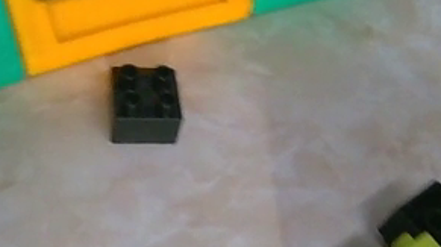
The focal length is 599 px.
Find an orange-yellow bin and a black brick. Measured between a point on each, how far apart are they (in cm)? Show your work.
Orange-yellow bin: pixel (132, 5), depth ~ 27.2 cm
Black brick: pixel (146, 103), depth ~ 27.2 cm
Gap in the image plane ~ 4.5 cm
Depth gap = 27.2 - 27.2 = 0.0 cm
Distance = sqrt(gap in the image plane**2 + depth gap**2) = sqrt(4.5**2 + 0.0**2) = 4.5 cm
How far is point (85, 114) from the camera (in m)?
0.286
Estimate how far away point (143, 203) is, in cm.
26.6
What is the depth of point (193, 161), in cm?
28.4
